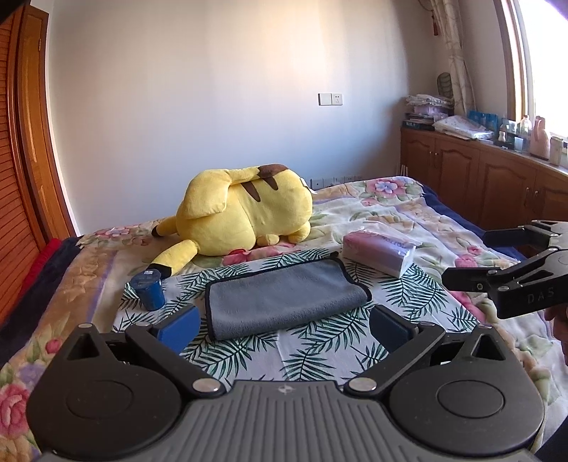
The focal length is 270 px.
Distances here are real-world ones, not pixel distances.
**Question:** Based on this photo, what's the distance between pixel [88, 344] and pixel [408, 372]? Reply in plain English.
**Answer:** About 11.1 cm apart.

**Question:** Pixel [88, 344] is it farther from camera than pixel [71, 305]?
**Answer:** Nope.

**Question:** Give me the range from the camera to pixel [408, 372]. Reply in plain English.
**Answer:** I'd estimate 6.6 cm.

